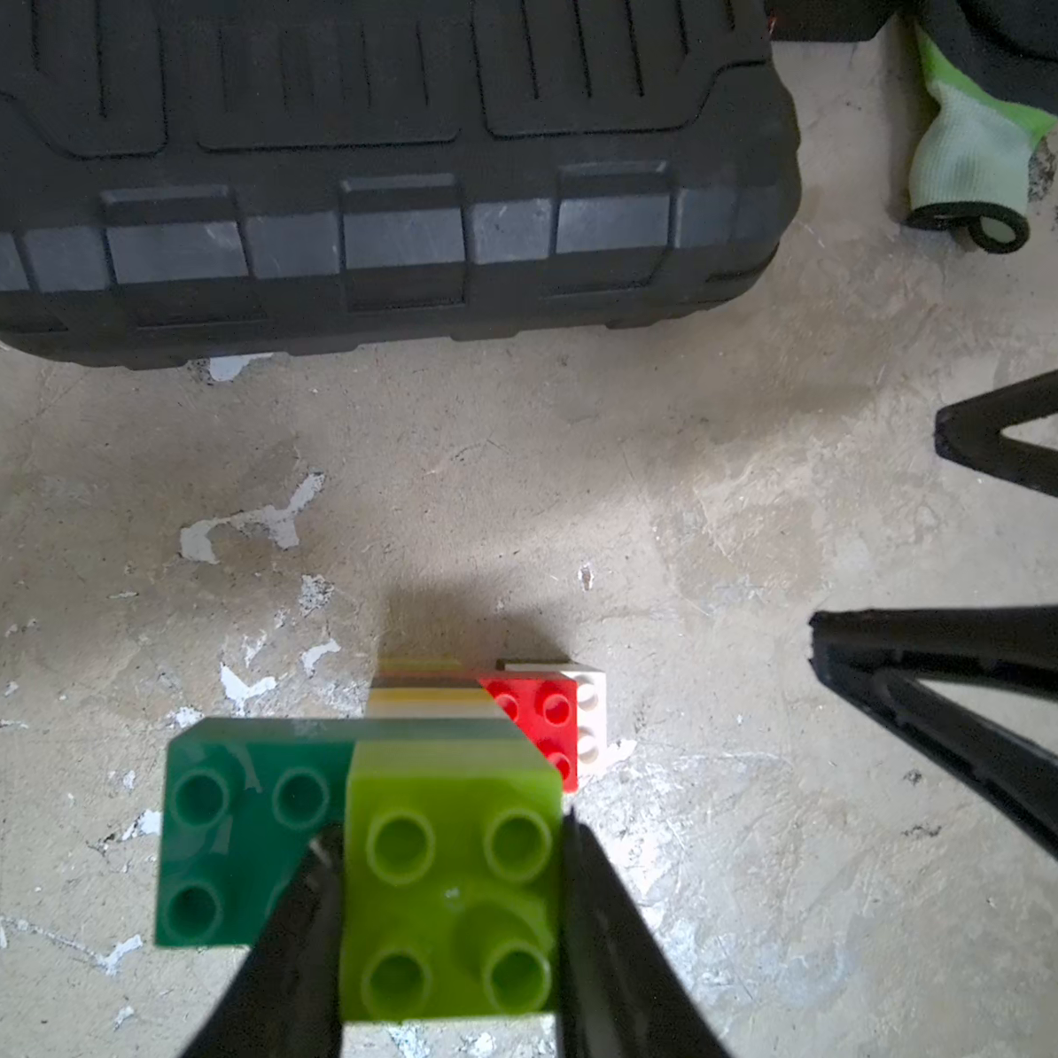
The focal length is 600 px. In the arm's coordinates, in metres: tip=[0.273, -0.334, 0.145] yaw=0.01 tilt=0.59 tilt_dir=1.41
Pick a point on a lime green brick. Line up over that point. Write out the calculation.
Lime green brick: at (452, 902)
Going straight down, the gripper lands at: (459, 858)
Gap right in the image ≈ -0.002 m
Gap up in the image ≈ 0.000 m
Image right, in the arm's axes = (cos(yaw), sin(yaw)) = (cos(0.01), sin(0.01)) = (1.000, 0.010)
Image up, in the arm's axes = (-sin(yaw), cos(yaw)) = (-0.010, 1.000)
Move = gap right × image right + gap up × image up = -0.002 × (1.000, 0.010) + 0.000 × (-0.010, 1.000) = (-0.002, 0.000) m
Target = tip + move = (0.273, -0.334) + (-0.002, 0.000) = (0.271, -0.334) m
Distance to move = √((-0.002)² + 0.000²) = 0.002 m
Lined up to begin with (within 0.02 m)? 0.002 < 0.02, so yes
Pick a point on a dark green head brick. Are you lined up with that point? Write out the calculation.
Dark green head brick: at (240, 828)
Going straight down, the gripper lands at: (459, 858)
Gap right in the image ≈ -0.036 m
Gap up in the image ≈ 0.003 m
Image right, in the arm's axes = (cos(yaw), sin(yaw)) = (cos(0.01), sin(0.01)) = (1.000, 0.010)
Image up, in the arm's axes = (-sin(yaw), cos(yaw)) = (-0.010, 1.000)
Move = gap right × image right + gap up × image up = -0.036 × (1.000, 0.010) + 0.003 × (-0.010, 1.000) = (-0.036, 0.003) m
Target = tip + move = (0.273, -0.334) + (-0.036, 0.003) = (0.237, -0.331) m
Distance to move = √((-0.036)² + 0.003²) = 0.036 m
Lined up (within 0.02 m)? 0.036 ≥ 0.02, so no
